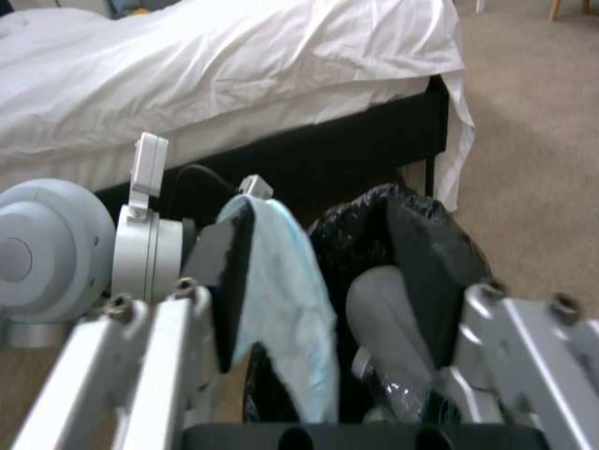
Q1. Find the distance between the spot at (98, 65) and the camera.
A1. 75.0 centimetres

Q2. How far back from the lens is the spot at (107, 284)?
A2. 29.9 centimetres

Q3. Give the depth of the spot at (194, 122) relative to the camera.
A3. 77.6 centimetres

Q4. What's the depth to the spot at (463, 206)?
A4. 101.0 centimetres

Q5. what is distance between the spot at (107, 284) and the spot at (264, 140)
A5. 58.2 centimetres

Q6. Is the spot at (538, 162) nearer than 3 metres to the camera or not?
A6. yes

